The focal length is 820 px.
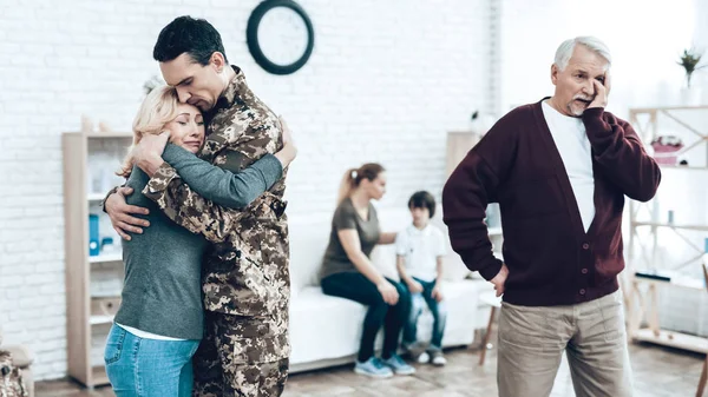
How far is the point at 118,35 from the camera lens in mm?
4793

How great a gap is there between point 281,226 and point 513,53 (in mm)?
4518

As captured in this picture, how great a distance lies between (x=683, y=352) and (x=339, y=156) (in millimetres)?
2579

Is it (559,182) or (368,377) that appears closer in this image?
(559,182)

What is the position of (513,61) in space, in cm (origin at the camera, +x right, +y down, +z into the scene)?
(122, -105, 627)

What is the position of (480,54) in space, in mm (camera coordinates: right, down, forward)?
(977, -1109, 6324)

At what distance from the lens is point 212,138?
78.2 inches

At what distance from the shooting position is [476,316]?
17.6 ft

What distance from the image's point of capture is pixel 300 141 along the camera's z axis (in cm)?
552

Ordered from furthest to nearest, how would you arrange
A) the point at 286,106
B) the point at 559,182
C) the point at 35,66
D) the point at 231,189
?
the point at 286,106
the point at 35,66
the point at 559,182
the point at 231,189

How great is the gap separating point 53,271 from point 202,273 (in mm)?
2997

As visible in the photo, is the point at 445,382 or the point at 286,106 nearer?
the point at 445,382

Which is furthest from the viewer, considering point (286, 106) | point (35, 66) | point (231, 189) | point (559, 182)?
point (286, 106)

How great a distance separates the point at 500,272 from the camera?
243 cm

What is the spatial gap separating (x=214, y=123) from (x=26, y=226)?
9.79 ft

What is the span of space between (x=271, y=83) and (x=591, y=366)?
11.4 ft

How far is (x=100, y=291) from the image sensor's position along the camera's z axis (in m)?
4.86

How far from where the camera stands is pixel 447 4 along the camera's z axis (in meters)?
6.13

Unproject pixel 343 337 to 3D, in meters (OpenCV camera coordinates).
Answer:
(-0.06, 0.81, 4.76)

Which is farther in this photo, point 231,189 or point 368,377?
point 368,377

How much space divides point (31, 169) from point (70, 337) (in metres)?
1.00

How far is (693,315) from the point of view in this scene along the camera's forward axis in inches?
216

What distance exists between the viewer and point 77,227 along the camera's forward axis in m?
4.55
